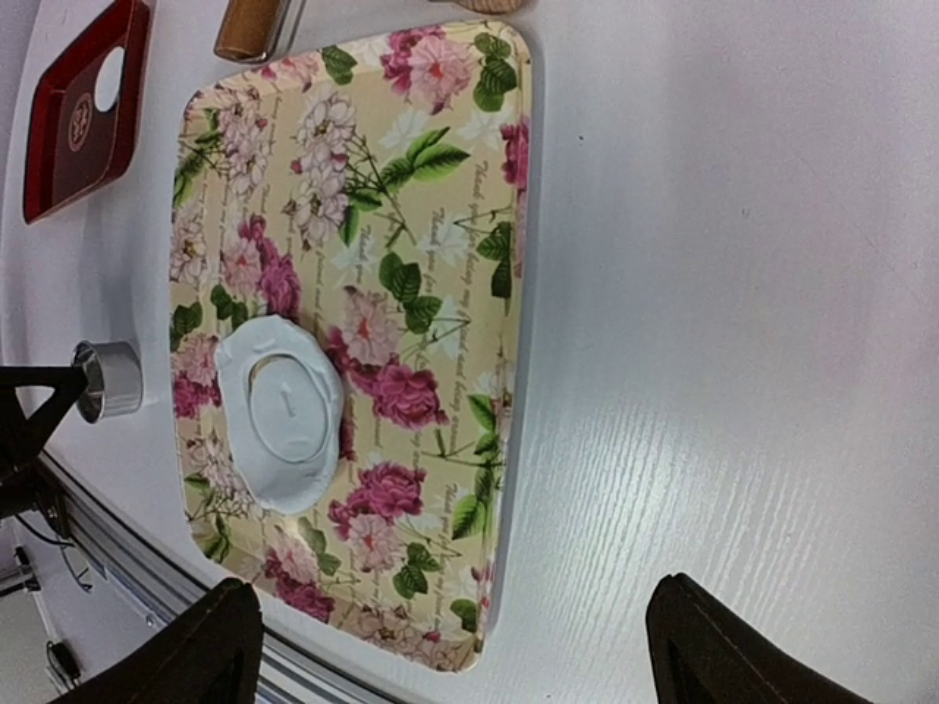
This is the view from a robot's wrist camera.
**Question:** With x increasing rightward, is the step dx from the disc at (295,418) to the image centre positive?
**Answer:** yes

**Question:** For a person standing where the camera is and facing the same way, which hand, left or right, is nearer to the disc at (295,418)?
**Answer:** left

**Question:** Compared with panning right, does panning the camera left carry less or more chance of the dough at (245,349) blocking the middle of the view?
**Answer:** more

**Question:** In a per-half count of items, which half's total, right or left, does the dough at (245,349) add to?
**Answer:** left

